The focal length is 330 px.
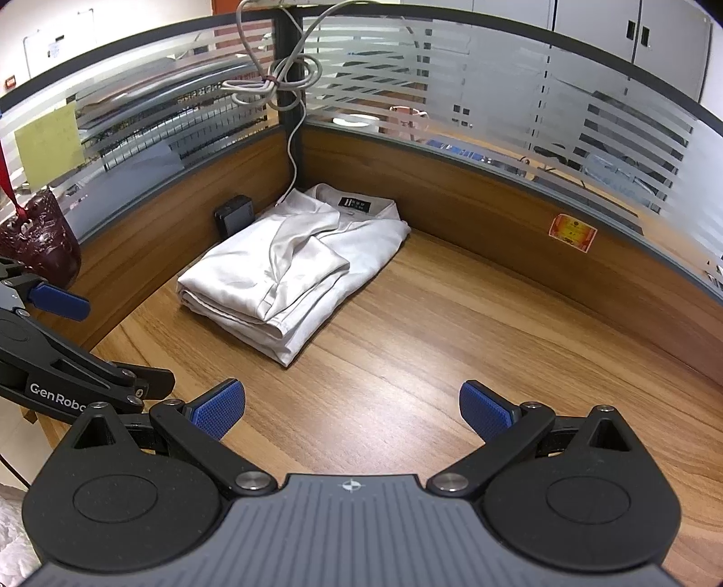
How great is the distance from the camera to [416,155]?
1.481 feet

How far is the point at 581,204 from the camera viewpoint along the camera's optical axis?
347mm

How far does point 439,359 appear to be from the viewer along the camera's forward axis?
37.5cm

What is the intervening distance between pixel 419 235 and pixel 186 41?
46.2 centimetres

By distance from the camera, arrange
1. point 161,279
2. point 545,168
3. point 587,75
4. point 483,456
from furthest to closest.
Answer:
point 161,279
point 545,168
point 587,75
point 483,456

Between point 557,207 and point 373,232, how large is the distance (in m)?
0.27

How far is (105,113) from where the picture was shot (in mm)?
272

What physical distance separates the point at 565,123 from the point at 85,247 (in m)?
0.60

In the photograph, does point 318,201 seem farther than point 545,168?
Yes

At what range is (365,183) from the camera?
1.768ft

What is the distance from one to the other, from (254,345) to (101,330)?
0.779 ft

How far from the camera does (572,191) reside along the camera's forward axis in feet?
1.14

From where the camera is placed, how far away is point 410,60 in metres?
0.35

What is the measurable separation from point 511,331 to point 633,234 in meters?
0.22

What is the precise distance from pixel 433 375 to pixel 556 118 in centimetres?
34.3

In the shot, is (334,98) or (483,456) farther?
(334,98)

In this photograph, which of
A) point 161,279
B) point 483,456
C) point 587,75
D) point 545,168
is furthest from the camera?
point 161,279

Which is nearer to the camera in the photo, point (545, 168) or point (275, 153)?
point (545, 168)

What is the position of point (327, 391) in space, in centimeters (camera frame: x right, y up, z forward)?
(-2.5, -9.4, 35.3)

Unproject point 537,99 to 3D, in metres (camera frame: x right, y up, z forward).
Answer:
(0.220, 0.243, 0.297)

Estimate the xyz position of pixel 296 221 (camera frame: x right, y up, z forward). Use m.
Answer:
(-0.078, 0.119, 0.469)

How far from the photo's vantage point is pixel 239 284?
379 mm

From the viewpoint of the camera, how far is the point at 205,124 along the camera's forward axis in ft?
1.35
